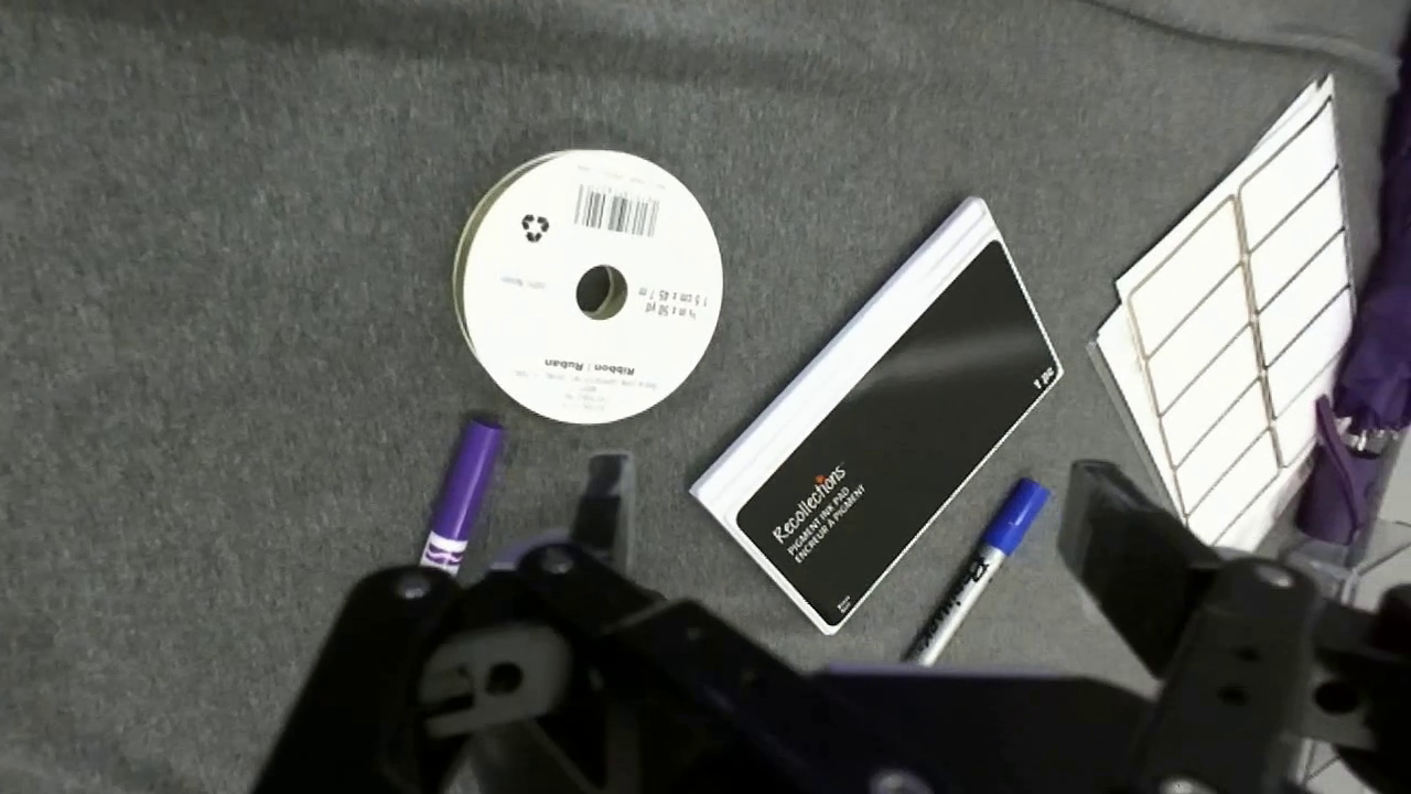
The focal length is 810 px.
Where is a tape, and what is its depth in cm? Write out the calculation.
Position in the image: (594, 353)
Opposite edges: (588, 150), (588, 424)
Size in pixels = 424 − 150 = 274 px
Actual size ≈ 10.1 cm
Distance = focal length × actual size ÷ size in pixels = 810 × 10.1 ÷ 274 = 29.9 cm
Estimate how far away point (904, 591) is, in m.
0.461
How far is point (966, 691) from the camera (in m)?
0.093
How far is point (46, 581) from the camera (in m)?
0.261
